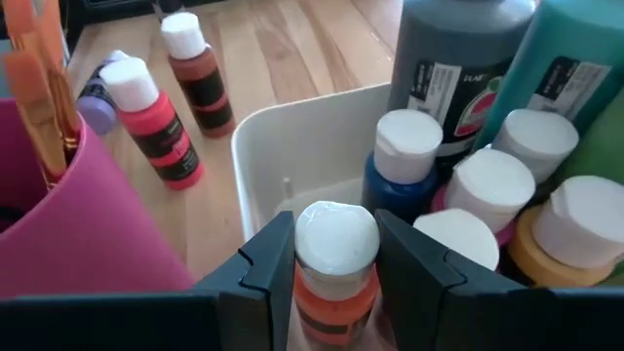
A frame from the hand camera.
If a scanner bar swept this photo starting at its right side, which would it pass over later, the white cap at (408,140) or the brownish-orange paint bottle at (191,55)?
The brownish-orange paint bottle
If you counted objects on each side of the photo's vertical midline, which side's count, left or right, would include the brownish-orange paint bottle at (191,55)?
Left
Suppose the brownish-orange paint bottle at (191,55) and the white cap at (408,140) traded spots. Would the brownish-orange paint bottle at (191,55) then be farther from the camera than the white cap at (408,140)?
No
